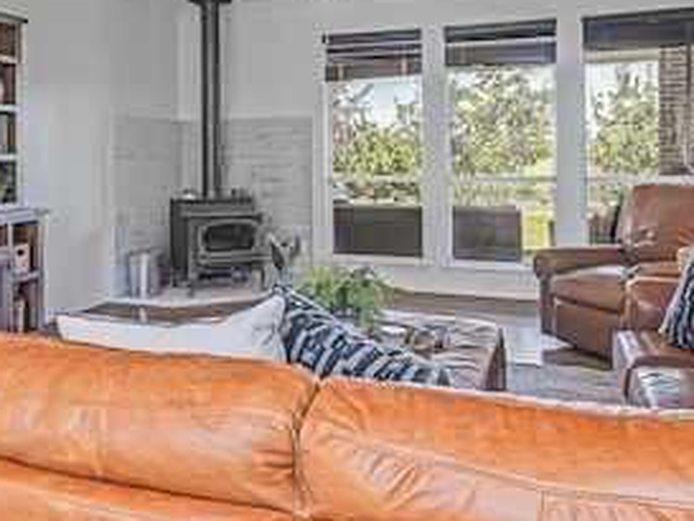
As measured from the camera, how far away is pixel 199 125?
23.1 feet

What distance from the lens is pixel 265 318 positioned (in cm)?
165

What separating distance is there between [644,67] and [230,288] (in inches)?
146

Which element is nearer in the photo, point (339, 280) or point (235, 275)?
point (339, 280)

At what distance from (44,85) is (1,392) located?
436 centimetres

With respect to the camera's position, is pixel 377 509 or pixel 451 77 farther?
pixel 451 77

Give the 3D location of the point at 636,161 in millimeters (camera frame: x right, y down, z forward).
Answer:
(2185, -805, 6444)

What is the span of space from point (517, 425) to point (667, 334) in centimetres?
233

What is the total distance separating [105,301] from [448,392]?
5.12m

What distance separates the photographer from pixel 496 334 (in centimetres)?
331

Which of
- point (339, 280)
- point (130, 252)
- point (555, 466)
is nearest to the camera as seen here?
point (555, 466)

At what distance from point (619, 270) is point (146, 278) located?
135 inches

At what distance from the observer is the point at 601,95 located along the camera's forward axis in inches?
253

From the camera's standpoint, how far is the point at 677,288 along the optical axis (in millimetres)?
3413

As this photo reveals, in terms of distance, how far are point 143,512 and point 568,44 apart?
234 inches

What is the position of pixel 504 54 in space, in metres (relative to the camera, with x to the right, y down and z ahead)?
(1.26, -1.71, 6.52)

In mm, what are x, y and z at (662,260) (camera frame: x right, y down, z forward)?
(1827, -36, 5073)

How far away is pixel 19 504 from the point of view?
1.26 metres

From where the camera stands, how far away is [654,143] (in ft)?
21.0

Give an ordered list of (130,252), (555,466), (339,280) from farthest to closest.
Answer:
(130,252)
(339,280)
(555,466)

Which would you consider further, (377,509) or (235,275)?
(235,275)

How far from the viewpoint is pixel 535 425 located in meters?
1.14

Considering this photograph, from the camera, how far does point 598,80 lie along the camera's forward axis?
21.0 ft
